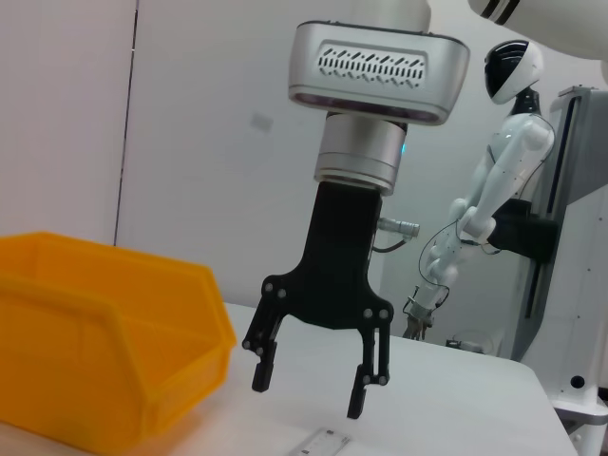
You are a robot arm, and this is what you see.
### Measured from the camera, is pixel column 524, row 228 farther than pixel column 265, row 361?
Yes.

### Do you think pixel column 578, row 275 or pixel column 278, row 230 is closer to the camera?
Pixel column 278, row 230.

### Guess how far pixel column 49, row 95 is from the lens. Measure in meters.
0.66 m.

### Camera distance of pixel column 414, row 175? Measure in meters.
2.29 m.

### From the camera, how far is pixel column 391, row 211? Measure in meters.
2.33 m.

